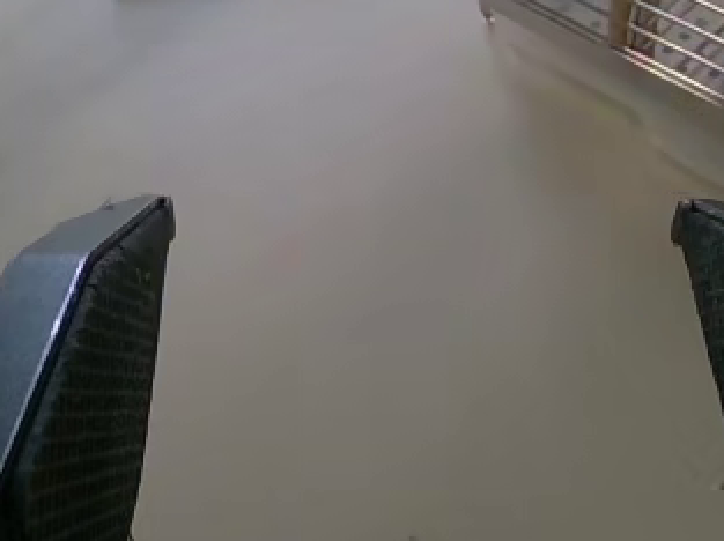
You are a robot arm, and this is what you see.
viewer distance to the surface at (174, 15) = 369 mm.
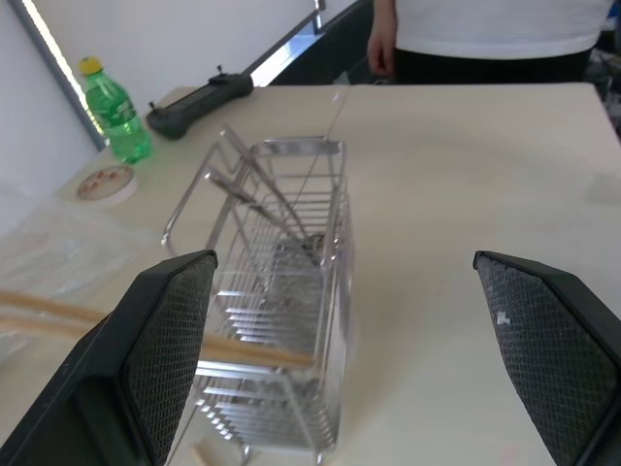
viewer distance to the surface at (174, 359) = 75 mm.
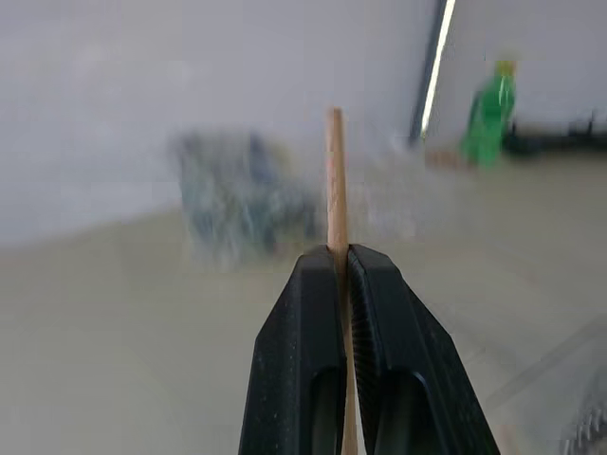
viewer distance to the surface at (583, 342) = 296 mm.
